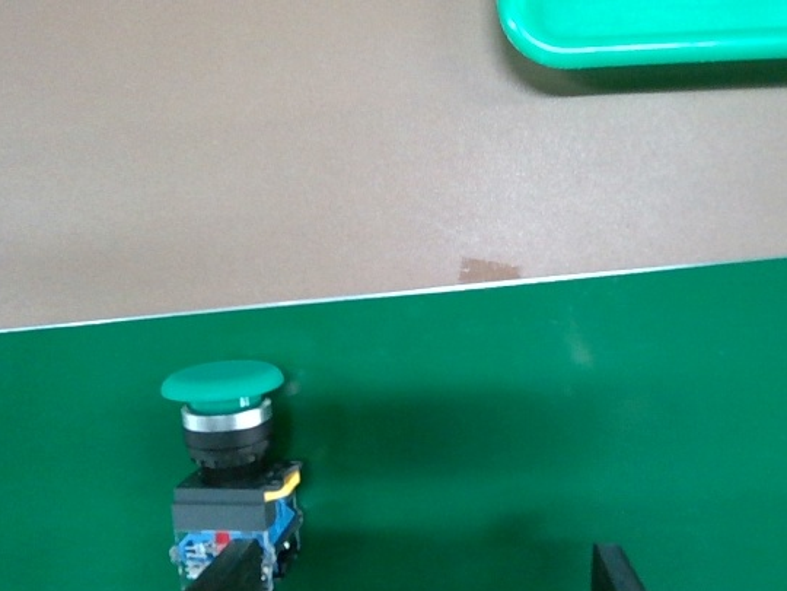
Of the right or left border of the picture, which does the green tray at (x=557, y=32) sit away from?
Left
To reach the green tray at (x=557, y=32) from the image centre, should the gripper move away from or towards the image's right edge?
Towards
I want to add a text label beside the green-capped button at (x=233, y=385) on its side away from the gripper. Should it go to the right or left of the green-capped button at (x=233, y=385)?
Left
